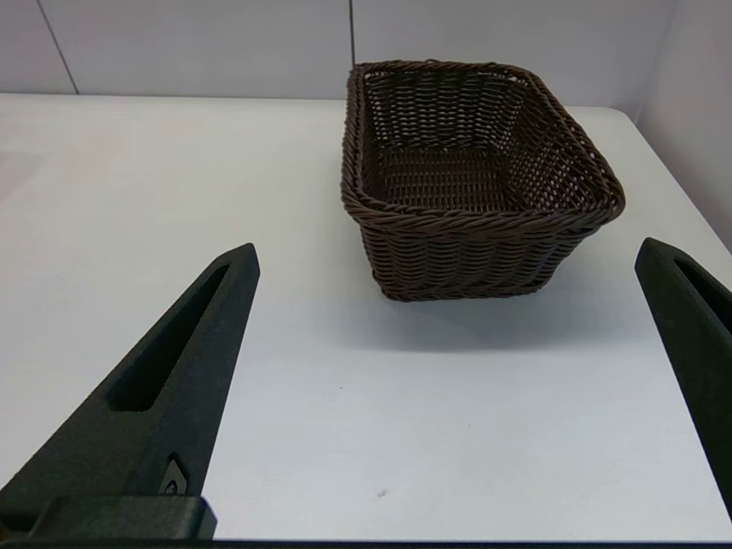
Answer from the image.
Prompt: Which one's further back, the spot at pixel (730, 191) or the spot at pixel (370, 521)? Tell me briefly.
Response: I'd go with the spot at pixel (730, 191).

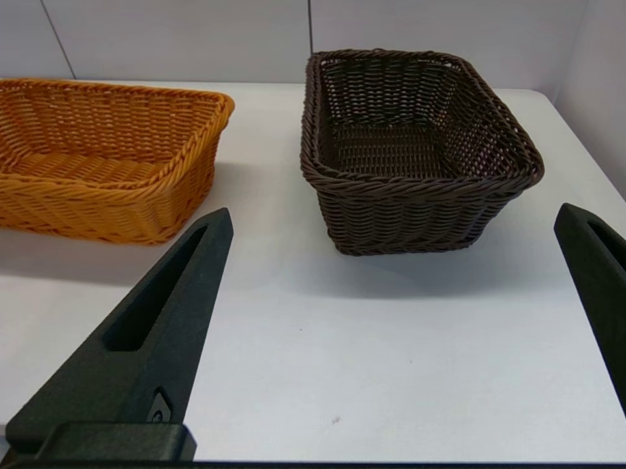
Prompt: Which one's further back, the spot at pixel (573, 198) or the spot at pixel (577, 96)? Tell me briefly.
Response: I'd go with the spot at pixel (577, 96).

